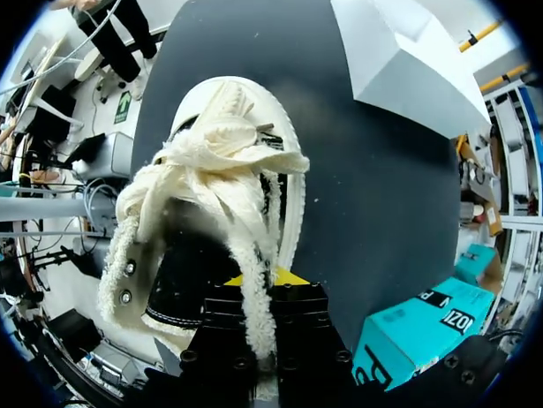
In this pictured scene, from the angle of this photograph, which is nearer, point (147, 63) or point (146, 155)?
point (146, 155)

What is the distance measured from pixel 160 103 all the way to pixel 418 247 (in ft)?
1.721

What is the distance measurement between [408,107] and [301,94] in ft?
0.739

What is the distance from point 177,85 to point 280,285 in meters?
0.327

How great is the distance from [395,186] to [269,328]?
292 millimetres

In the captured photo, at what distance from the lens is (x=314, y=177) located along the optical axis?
0.251 meters

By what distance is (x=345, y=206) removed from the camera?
0.254 metres

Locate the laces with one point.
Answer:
(224, 154)

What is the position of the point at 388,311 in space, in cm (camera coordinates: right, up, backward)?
(21.3, -19.7, -25.1)

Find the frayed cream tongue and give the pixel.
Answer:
[250, 246]

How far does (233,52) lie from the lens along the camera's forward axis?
24.3cm

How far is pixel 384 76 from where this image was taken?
0.255m

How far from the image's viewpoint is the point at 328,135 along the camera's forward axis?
0.827ft

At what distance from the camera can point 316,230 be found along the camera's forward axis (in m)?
0.251

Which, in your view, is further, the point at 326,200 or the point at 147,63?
the point at 147,63

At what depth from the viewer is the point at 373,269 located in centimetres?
25.7

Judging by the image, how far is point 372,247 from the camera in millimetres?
257

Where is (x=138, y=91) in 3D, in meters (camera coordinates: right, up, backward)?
(-0.951, 0.800, -0.896)
